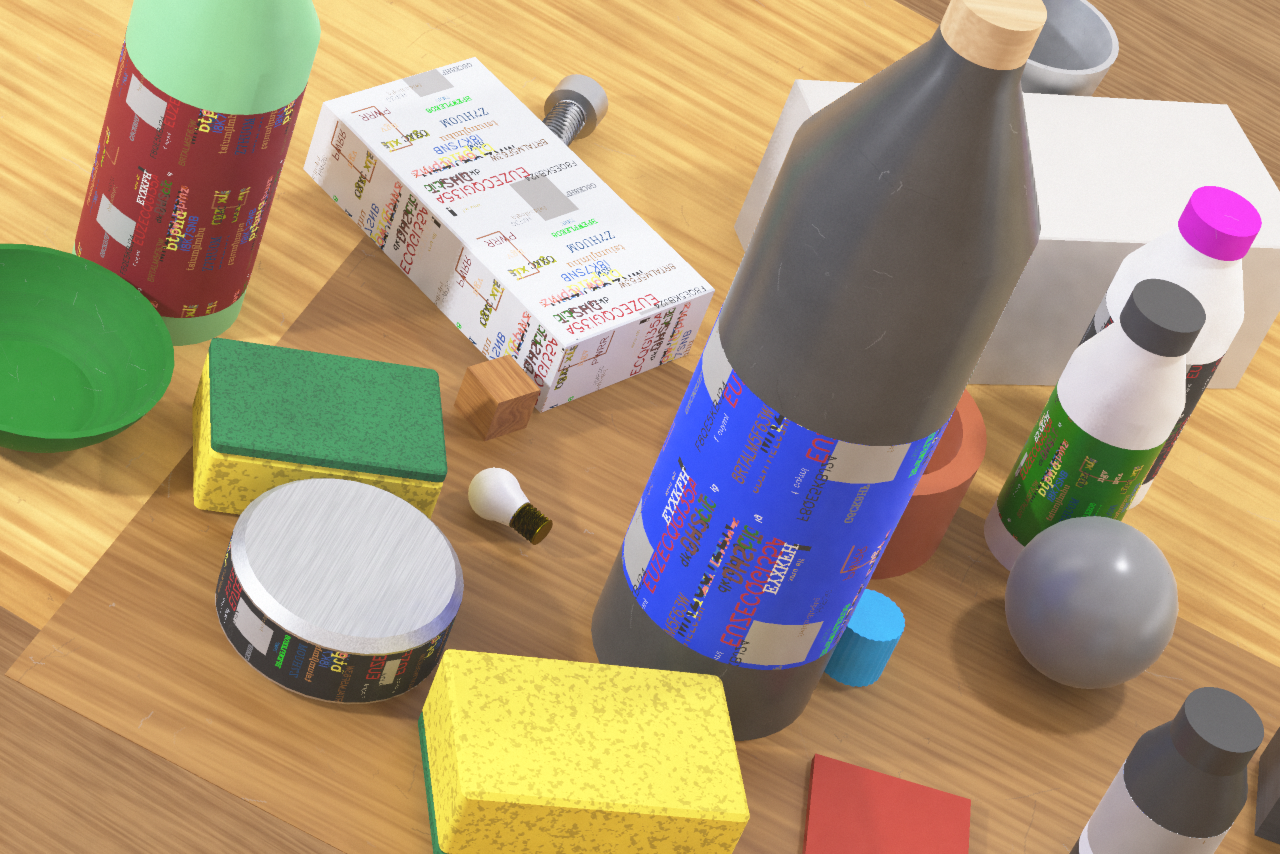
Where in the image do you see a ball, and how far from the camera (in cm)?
(1091, 602), 124.9 cm

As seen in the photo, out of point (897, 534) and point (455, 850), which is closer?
point (455, 850)

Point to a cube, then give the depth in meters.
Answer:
[496,397], 1.283 meters

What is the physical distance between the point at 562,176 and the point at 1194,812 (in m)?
0.388

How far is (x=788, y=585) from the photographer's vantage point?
1162 mm

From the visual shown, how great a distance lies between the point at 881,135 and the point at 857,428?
0.348ft

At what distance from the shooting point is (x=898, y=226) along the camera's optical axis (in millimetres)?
1061

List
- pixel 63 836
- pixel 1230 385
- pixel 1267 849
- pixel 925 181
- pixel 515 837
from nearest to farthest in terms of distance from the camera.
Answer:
pixel 925 181
pixel 515 837
pixel 1267 849
pixel 1230 385
pixel 63 836

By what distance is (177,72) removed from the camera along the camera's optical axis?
119.5 cm

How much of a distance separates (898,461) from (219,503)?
259mm

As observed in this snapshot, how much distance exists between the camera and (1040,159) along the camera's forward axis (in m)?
1.397

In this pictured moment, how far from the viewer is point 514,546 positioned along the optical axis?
125.8 cm

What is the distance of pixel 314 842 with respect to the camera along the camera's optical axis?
2228mm

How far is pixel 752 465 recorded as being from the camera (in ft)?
3.714

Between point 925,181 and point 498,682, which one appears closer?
point 925,181

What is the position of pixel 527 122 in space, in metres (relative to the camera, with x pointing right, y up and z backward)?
(-0.047, 0.128, -1.388)

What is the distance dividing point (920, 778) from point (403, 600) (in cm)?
21.0

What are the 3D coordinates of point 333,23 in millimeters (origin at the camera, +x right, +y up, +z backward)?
(-135, 178, -1462)

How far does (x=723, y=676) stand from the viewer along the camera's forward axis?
1.193 metres
